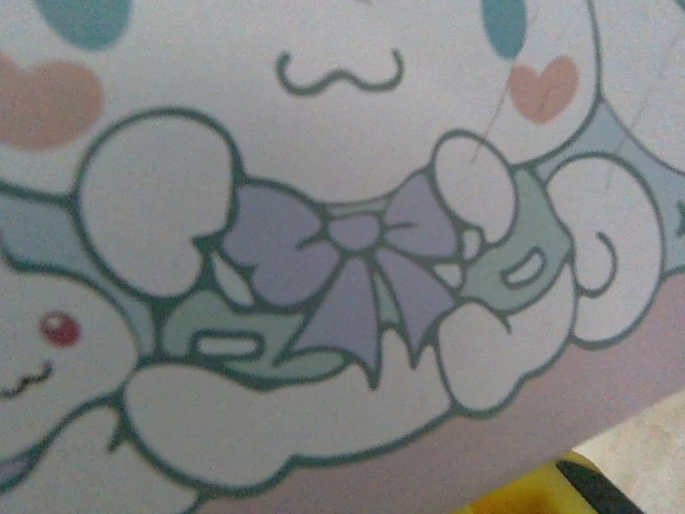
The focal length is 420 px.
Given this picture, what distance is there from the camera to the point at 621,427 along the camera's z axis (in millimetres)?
171

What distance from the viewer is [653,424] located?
180 millimetres

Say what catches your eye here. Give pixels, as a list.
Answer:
- pale blue cartoon-printed tin (343, 161)
